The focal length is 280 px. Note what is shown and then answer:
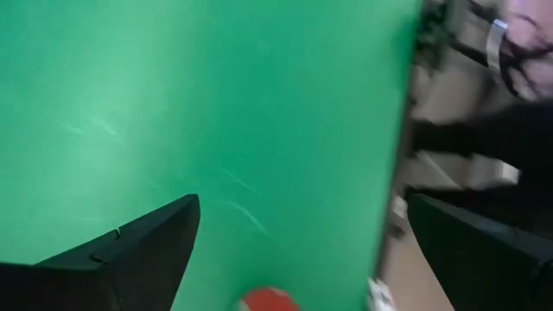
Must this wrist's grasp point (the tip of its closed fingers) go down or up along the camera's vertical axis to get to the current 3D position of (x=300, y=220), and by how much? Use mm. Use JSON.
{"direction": "down", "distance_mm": 44}

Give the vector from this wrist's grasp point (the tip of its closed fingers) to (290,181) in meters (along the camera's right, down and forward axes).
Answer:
(0.001, 0.004, 0.173)

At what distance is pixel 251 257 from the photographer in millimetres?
264

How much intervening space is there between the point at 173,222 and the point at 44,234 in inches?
7.48

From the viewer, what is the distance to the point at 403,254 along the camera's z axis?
13.23 inches

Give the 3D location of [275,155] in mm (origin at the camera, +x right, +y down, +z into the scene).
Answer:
(-4, -3, 277)

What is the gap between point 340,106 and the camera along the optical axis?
30.9 cm

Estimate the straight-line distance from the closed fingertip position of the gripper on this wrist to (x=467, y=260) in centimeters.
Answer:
5.4

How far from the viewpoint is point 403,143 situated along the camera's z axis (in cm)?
34.2

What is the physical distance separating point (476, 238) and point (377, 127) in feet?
0.877

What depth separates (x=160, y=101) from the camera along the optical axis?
0.786 feet

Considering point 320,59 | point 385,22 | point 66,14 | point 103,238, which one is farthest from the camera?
point 385,22

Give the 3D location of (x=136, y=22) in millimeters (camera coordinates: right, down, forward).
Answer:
(-121, -116, 235)

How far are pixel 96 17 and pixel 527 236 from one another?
0.963 feet

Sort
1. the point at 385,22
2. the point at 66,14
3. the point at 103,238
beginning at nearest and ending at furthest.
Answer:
1. the point at 103,238
2. the point at 66,14
3. the point at 385,22

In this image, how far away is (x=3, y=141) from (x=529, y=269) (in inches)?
11.43

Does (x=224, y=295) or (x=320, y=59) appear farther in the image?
(x=320, y=59)

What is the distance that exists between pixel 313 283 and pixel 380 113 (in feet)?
0.675

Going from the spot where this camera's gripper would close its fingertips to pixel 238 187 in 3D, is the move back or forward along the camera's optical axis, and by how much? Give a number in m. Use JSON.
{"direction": "forward", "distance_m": 0.152}

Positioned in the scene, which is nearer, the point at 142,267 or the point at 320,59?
the point at 142,267

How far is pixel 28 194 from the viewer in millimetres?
203

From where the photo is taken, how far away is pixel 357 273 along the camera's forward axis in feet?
1.012

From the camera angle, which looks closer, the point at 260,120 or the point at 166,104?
the point at 166,104

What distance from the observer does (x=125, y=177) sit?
0.227 meters

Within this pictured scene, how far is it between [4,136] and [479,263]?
28.4cm

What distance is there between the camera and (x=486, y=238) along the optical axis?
0.071 m

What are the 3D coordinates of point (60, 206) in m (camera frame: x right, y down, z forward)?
(-0.166, 0.036, 0.210)
